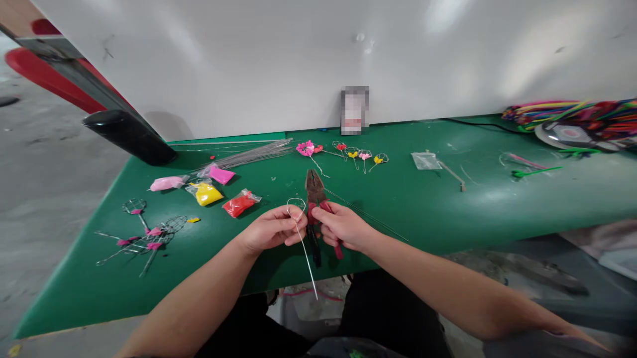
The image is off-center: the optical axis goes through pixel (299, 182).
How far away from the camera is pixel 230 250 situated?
234mm

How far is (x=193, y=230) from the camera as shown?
1.082 feet

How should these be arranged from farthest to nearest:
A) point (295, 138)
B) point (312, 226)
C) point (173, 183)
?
point (295, 138)
point (173, 183)
point (312, 226)

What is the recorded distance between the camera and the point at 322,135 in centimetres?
53.7

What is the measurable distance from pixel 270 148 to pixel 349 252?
417 millimetres

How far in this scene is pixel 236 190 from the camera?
15.52 inches

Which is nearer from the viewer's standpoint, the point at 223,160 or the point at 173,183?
the point at 173,183

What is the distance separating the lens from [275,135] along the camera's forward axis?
1.770 feet

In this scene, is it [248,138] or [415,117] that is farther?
[415,117]

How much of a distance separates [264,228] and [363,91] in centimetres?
53.6

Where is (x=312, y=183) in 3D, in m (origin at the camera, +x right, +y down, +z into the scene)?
(0.022, 0.003, 0.259)

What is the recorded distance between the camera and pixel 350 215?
0.24 metres

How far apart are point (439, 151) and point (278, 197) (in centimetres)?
53.9

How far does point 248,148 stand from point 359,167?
0.35 metres

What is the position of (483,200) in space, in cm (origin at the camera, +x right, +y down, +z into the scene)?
(46.9, 6.2, 39.8)

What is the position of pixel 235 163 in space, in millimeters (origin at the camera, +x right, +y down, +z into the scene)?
(-183, -70, 451)

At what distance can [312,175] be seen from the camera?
0.26 m

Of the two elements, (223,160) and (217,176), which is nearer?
(217,176)

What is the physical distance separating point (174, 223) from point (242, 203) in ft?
0.52

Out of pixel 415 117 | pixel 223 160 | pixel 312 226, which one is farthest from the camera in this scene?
pixel 415 117

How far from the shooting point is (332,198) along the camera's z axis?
1.228 ft

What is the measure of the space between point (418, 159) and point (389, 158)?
81 mm

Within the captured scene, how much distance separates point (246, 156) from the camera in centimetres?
47.0
